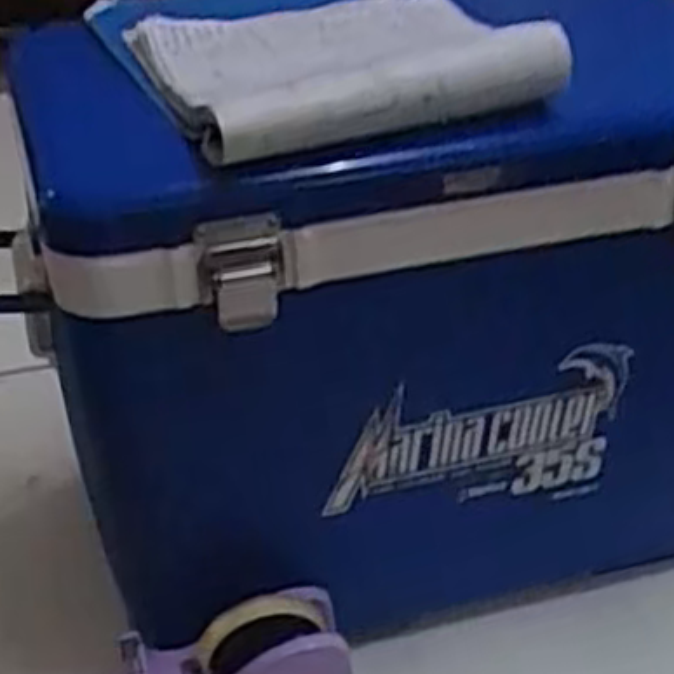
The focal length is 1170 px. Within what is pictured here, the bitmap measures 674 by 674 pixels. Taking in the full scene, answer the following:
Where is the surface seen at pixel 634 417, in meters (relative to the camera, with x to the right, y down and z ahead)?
(0.203, 0.055, 0.794)

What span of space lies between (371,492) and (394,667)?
0.490 feet

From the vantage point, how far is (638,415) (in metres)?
0.793

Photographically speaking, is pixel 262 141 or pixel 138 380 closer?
pixel 262 141

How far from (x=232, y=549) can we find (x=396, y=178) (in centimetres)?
28.7

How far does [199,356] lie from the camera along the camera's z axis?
26.64 inches

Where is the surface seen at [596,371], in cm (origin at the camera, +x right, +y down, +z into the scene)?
(16.9, 2.3, 76.2)

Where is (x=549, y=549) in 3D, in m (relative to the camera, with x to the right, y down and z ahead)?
(0.154, 0.154, 0.839)

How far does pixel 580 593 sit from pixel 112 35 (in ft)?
1.742

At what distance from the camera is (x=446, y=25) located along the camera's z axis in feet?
2.700

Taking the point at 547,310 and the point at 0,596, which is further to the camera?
the point at 0,596

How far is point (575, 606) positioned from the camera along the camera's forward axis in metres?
0.867

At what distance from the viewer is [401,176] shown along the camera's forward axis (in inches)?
25.83

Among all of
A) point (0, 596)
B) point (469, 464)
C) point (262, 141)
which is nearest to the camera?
point (262, 141)

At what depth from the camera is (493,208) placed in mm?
677

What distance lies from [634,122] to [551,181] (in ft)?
0.186

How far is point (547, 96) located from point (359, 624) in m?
0.392

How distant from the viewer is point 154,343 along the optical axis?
666 millimetres

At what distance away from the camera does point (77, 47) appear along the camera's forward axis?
0.845 metres

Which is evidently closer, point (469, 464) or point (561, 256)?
point (561, 256)

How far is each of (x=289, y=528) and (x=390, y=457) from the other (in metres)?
0.087

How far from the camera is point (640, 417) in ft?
2.606

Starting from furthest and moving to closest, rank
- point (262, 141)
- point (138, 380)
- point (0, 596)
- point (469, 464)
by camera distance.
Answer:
point (0, 596) > point (469, 464) > point (138, 380) > point (262, 141)
